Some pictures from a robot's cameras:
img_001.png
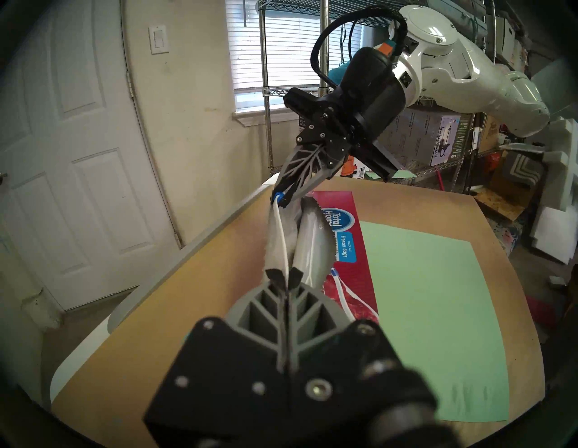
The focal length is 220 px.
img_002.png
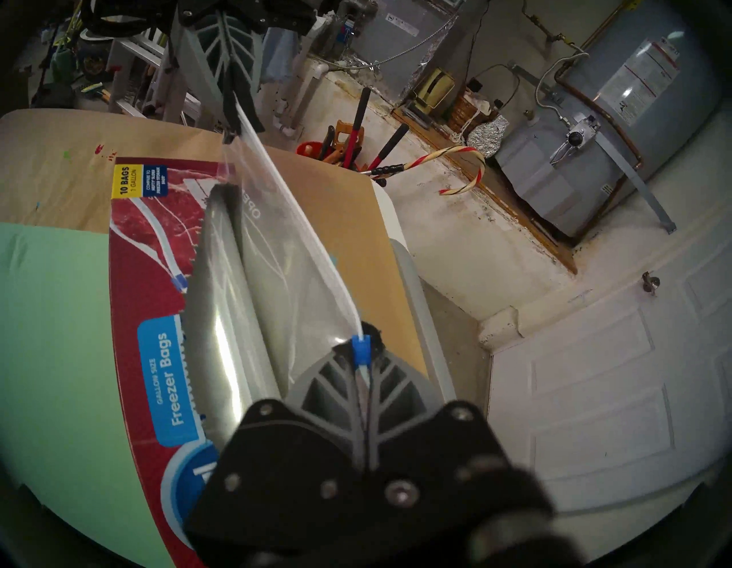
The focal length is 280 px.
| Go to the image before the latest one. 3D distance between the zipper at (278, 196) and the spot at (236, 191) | 101.4cm |
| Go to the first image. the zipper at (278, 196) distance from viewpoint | 23.0cm |
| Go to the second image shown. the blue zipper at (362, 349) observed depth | 11.3cm |
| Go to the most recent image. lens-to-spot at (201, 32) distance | 12.5cm |
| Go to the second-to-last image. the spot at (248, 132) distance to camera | 107.6cm |
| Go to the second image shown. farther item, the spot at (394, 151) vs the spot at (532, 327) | the spot at (532, 327) |
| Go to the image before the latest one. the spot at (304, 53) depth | 107.4cm |
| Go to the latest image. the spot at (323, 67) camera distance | 105.8cm |
